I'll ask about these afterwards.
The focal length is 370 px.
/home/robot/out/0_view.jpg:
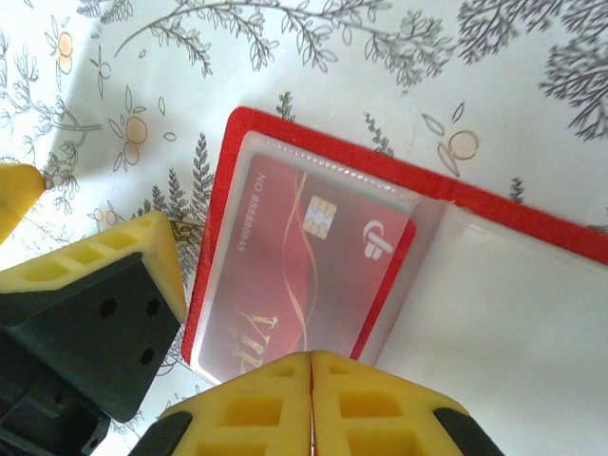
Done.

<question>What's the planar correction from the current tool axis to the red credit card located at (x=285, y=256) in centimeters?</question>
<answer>Just 0.8 cm left and 1.0 cm up.</answer>
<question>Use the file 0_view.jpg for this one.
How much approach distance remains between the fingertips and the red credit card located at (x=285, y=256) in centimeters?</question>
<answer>4.0 cm in the pointing direction.</answer>
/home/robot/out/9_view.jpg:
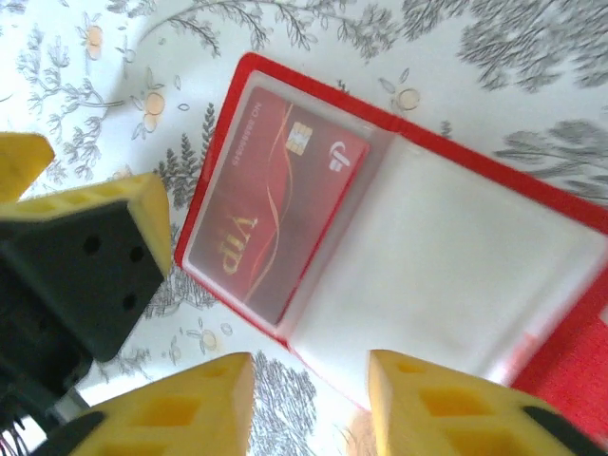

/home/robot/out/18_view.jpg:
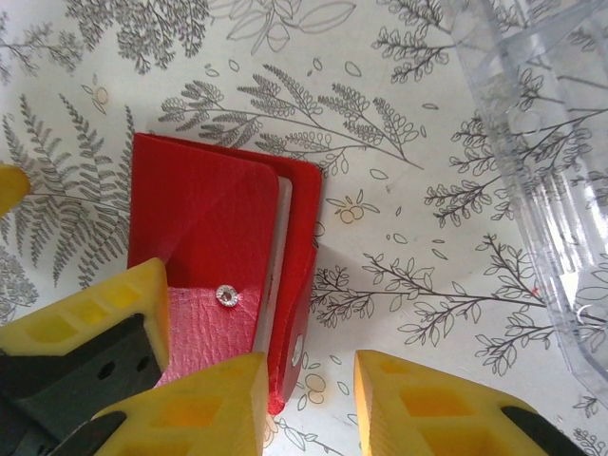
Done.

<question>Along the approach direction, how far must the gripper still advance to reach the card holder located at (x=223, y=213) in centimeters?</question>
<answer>5.8 cm ahead.</answer>
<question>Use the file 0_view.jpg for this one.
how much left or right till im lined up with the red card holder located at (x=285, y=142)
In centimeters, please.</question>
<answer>Should be 0.8 cm left.</answer>
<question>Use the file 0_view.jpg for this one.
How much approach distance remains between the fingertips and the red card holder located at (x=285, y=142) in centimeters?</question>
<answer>Roughly 5.2 cm ahead of the tips.</answer>
